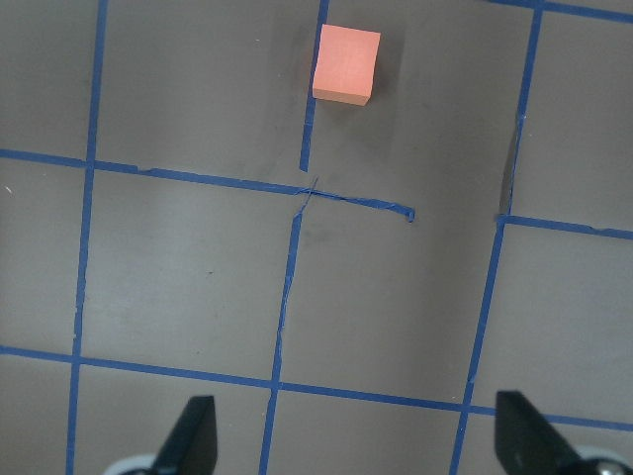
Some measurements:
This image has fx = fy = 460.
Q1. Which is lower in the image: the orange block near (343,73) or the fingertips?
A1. the fingertips

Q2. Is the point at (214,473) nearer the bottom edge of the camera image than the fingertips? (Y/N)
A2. Y

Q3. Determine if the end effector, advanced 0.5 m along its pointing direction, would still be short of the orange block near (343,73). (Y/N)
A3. N

